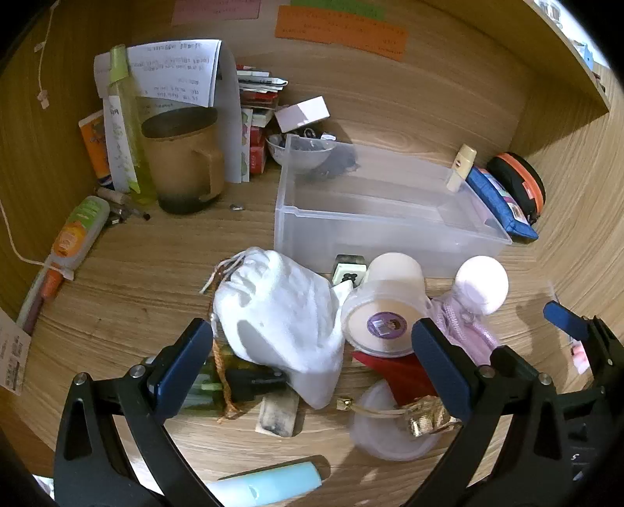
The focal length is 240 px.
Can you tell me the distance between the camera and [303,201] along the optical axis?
0.309m

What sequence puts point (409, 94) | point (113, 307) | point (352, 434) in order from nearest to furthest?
point (352, 434) < point (113, 307) < point (409, 94)

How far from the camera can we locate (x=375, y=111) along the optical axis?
355 millimetres

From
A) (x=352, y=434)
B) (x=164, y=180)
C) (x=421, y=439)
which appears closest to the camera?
(x=421, y=439)

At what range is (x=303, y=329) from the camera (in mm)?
144

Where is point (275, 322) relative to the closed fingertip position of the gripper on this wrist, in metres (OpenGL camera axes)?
(-0.021, -0.006, -0.005)

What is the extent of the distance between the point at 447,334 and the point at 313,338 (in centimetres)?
11.1

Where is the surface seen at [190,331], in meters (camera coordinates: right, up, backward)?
(-0.049, -0.032, -0.084)

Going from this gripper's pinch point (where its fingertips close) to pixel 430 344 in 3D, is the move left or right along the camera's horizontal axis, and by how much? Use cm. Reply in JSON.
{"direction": "right", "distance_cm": 4.9}

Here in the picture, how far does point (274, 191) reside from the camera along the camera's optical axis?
0.318 metres

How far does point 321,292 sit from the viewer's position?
0.591 ft

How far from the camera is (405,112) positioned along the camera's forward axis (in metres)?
0.353

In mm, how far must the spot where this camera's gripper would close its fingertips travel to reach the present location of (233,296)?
49

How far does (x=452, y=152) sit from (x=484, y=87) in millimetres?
168

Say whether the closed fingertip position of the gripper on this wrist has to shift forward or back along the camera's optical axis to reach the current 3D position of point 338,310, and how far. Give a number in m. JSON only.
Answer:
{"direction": "forward", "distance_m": 0.056}

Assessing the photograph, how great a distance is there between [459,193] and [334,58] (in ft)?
0.932

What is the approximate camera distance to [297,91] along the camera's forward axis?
1.069ft

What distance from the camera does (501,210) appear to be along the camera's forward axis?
30.7 centimetres

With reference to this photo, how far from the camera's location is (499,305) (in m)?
0.179

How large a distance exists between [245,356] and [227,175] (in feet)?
0.856

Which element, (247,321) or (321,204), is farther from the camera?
(321,204)

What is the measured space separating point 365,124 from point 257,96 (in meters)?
0.214

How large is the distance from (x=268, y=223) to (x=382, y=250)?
134 mm

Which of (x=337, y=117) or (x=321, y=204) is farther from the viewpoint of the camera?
(x=337, y=117)

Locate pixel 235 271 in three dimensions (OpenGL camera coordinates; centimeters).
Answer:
(-5.2, -1.3, -15.6)

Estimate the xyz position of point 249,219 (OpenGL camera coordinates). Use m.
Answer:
(-0.074, 0.038, -0.272)

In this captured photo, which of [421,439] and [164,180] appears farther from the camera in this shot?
[164,180]
